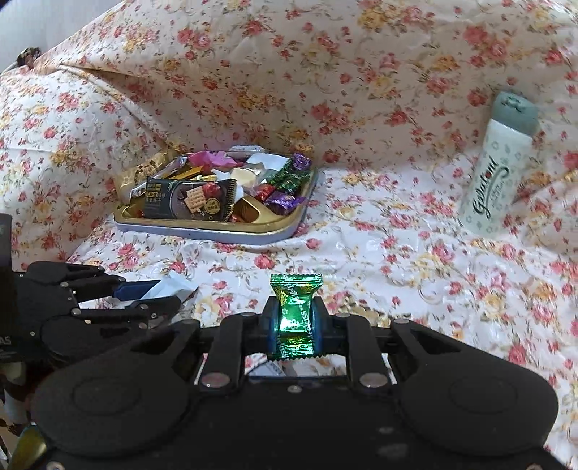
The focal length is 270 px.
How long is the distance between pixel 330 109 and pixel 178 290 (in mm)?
302

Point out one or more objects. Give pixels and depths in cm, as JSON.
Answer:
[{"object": "green foil candy", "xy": [294, 311], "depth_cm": 13.2}]

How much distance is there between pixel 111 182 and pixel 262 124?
0.948ft

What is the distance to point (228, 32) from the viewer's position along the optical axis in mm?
275

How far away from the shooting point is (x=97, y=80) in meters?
0.348

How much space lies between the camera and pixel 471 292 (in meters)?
0.225

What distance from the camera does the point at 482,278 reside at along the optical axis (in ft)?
0.773

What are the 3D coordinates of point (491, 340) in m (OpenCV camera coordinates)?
(0.175, 0.093, 0.183)

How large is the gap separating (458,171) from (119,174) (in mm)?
563

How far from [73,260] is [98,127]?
0.762ft

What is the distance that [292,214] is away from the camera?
0.302 meters

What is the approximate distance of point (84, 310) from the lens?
150 millimetres

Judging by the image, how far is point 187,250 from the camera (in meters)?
0.307

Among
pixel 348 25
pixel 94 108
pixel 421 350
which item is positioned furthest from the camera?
pixel 94 108

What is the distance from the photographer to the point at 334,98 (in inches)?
12.98

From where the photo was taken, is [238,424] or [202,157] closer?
[238,424]

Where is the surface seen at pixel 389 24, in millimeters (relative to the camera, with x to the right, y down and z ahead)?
(103, -239, 218)

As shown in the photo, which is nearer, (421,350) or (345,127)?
(421,350)
